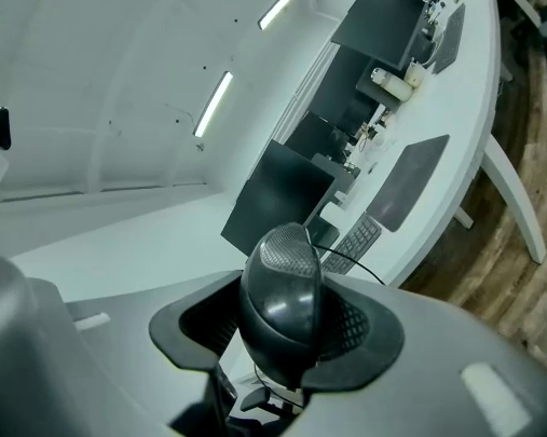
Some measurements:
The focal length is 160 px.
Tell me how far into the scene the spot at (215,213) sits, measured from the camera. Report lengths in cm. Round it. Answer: Looks like 315 cm.
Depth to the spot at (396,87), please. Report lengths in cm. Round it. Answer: 47 cm.
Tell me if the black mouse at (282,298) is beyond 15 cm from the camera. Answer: no
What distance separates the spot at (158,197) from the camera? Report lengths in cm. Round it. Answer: 271 cm, roughly.
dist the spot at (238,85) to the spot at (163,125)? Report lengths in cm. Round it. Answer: Approximately 186 cm.
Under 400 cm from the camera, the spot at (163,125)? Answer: yes
